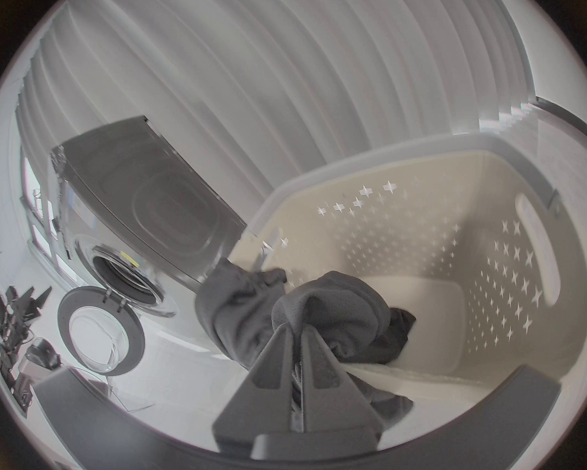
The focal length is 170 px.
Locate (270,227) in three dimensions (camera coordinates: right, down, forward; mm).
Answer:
(-43, -15, 307)

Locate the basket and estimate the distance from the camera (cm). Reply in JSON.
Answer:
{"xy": [436, 184], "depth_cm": 18.4}

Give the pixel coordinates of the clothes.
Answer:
[322, 317]

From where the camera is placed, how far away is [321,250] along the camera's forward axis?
1.262ft

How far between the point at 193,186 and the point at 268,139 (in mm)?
331

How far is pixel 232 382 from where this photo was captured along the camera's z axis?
1.495ft

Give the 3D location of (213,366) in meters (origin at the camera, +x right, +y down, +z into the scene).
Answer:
(-0.347, 0.563, 0.546)

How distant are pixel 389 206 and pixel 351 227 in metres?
0.097

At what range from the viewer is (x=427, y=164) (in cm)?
17.3

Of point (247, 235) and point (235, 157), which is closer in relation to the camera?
point (247, 235)

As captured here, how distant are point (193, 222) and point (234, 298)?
0.408 metres

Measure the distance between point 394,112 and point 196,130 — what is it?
78.0 centimetres

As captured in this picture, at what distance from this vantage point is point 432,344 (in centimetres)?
24.3

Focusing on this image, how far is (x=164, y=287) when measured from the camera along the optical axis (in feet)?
1.263

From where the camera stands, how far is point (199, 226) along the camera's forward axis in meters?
0.495

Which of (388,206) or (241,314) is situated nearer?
(241,314)

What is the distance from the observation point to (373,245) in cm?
34.6

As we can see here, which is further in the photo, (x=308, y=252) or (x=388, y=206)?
(x=308, y=252)

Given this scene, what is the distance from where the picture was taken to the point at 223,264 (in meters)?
0.208
